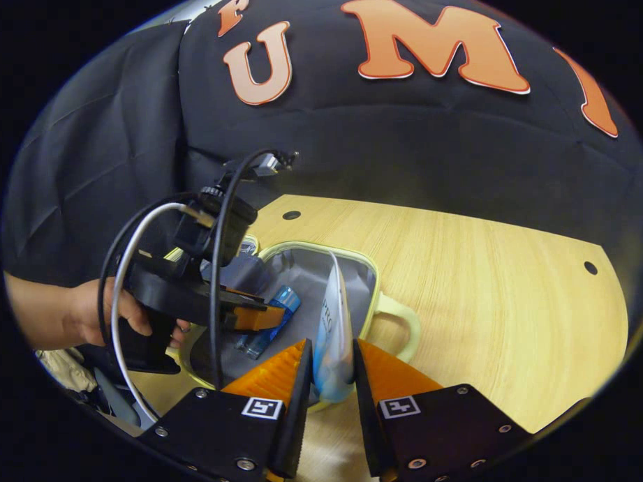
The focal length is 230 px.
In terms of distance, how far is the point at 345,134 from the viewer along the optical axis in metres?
0.50

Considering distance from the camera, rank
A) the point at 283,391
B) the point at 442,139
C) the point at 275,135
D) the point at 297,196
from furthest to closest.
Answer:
the point at 297,196, the point at 275,135, the point at 442,139, the point at 283,391

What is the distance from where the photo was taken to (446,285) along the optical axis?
32.6cm

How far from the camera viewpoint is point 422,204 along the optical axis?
54.1cm

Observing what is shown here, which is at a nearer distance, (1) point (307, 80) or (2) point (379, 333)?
(2) point (379, 333)

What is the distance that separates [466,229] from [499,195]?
0.13 meters

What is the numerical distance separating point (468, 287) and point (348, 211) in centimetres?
37.5

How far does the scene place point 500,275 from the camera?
0.31m

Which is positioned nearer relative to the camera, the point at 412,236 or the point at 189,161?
the point at 412,236

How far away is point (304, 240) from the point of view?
0.51 meters

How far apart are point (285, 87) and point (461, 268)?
0.64 metres

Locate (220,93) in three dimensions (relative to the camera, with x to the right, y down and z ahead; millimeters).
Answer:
(-356, -582, 562)

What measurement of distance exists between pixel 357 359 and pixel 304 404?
0.05 m

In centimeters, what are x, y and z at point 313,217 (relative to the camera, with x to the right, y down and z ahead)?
(-2.0, -7.1, 59.4)

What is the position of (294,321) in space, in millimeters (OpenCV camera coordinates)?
(-39, 132, 303)

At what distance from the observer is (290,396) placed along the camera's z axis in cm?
7.6

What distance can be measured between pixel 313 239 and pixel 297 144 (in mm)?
330

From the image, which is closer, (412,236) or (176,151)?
(412,236)

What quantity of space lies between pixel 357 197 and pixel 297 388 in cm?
60.9

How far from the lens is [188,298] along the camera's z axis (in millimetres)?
138

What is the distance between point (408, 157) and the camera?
46.4 cm

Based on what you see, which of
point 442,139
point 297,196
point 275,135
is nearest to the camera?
point 442,139

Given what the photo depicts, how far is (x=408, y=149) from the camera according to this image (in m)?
0.45
